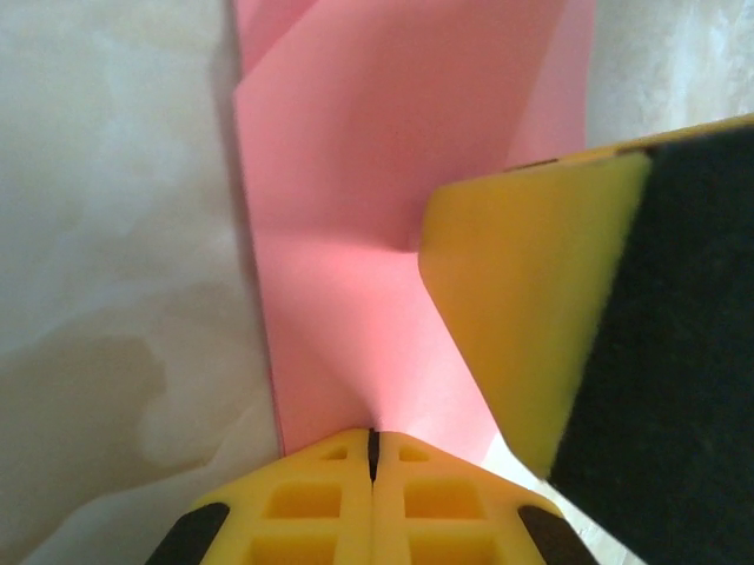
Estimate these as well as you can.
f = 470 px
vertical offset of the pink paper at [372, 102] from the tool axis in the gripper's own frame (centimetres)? 6.5 centimetres up
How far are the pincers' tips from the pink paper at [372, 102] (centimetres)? 6.7 centimetres
